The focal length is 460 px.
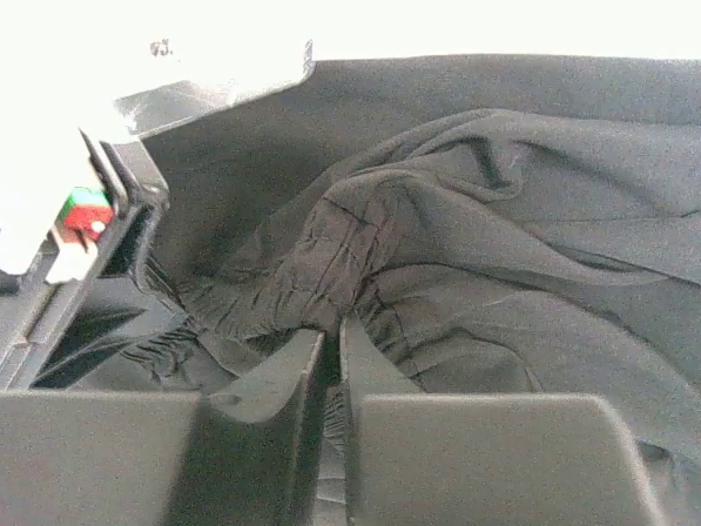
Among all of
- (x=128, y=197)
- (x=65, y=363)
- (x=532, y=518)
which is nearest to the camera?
(x=532, y=518)

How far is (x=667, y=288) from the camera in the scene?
0.555 ft

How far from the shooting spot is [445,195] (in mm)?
163

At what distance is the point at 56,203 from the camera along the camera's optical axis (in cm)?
7.9

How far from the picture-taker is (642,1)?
157mm

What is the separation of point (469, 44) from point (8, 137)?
150mm

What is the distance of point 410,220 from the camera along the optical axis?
0.562ft

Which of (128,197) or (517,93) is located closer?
(128,197)

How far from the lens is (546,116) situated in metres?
0.163

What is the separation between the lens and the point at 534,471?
0.030 metres

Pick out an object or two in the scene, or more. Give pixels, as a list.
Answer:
- small dark marking (161,48)

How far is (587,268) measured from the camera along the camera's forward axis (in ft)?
0.539

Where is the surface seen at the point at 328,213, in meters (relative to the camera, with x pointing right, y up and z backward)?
(-0.008, 0.018, -0.170)

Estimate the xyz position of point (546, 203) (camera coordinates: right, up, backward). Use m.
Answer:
(0.072, 0.022, -0.166)

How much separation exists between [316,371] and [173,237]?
138mm

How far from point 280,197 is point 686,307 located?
0.165m

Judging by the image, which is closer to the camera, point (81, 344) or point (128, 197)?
point (128, 197)
